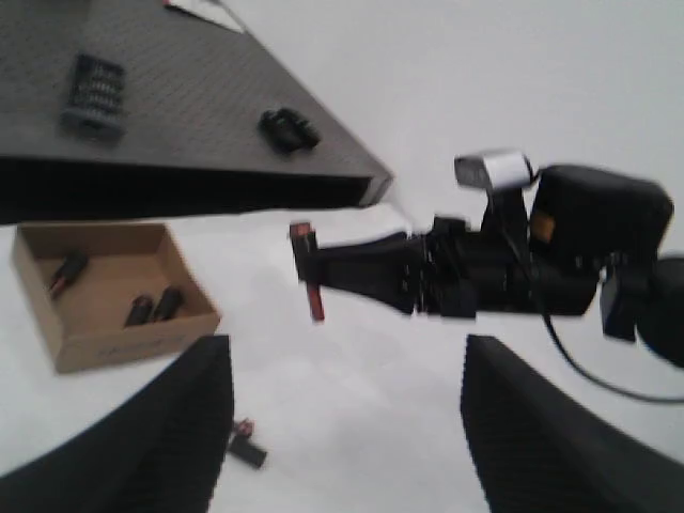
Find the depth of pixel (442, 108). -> Estimated at 94.2 cm.
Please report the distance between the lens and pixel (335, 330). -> It's about 67.5 cm away.
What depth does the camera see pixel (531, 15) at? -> About 81.6 cm from the camera.
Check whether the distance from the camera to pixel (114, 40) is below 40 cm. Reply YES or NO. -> NO
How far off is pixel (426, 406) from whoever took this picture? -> Roughly 64.6 cm from the viewpoint.
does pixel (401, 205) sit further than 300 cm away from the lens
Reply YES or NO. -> NO
